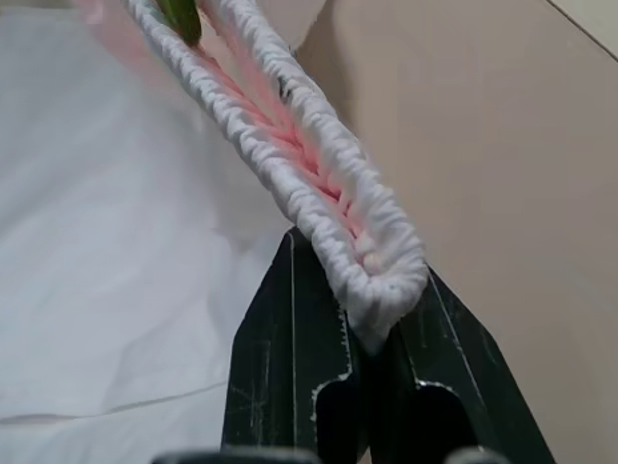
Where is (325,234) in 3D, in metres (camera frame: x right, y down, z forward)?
(0.002, 0.000, 0.068)

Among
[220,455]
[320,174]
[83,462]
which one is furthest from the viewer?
[83,462]

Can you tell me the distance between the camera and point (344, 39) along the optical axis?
32.1 cm

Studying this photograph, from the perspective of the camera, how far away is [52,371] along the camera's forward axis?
22.6 cm

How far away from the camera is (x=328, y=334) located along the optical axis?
0.062 meters

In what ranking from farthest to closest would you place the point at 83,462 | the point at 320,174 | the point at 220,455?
the point at 83,462 > the point at 320,174 > the point at 220,455

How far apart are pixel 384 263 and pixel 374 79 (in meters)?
0.259

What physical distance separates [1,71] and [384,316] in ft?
1.097

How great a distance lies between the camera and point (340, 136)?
0.073 meters

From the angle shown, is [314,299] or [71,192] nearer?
[314,299]

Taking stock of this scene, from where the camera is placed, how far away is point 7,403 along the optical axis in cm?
22.0

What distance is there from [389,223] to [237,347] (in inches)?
0.98

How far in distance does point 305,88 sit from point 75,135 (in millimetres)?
250

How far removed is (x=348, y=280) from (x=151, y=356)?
0.187m

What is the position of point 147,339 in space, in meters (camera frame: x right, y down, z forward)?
(-0.071, 0.047, 0.233)

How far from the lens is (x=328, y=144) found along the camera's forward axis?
73mm

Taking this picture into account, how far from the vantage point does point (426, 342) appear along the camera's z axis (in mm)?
63

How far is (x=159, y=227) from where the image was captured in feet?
0.847

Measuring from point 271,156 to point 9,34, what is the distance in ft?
1.092

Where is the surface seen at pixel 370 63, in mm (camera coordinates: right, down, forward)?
(38, -102, 312)

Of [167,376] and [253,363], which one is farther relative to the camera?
[167,376]

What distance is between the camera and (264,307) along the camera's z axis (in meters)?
0.067

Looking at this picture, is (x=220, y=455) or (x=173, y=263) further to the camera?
(x=173, y=263)
